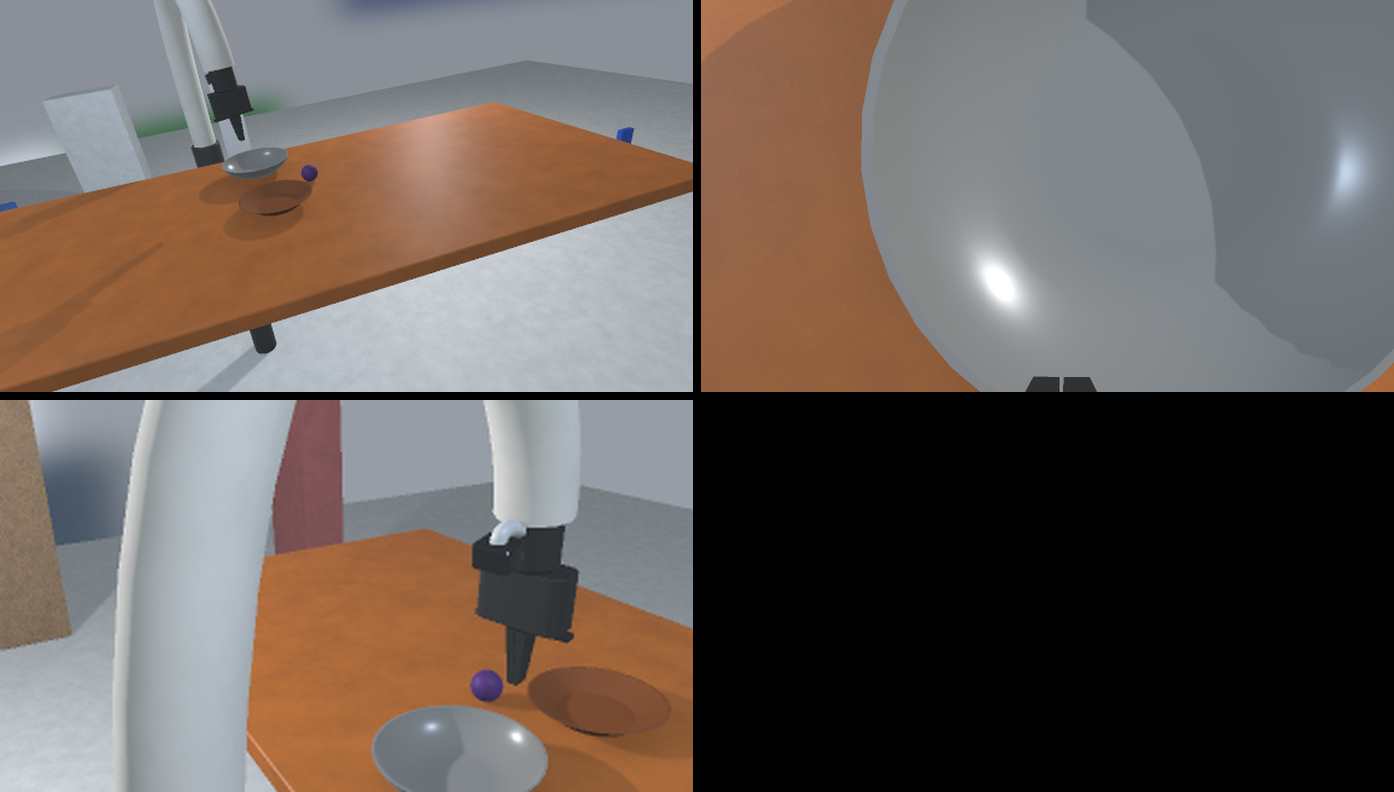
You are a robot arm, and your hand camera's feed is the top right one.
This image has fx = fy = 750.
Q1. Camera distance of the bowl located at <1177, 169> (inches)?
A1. 9.4in.

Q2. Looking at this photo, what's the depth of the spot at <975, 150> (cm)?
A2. 22.9cm.

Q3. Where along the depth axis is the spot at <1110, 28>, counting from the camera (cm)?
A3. 23.2cm.

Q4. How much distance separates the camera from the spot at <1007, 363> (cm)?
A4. 22.0cm.

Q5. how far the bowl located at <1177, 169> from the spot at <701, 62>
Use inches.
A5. 5.9in.

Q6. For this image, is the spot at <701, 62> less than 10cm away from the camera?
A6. No.

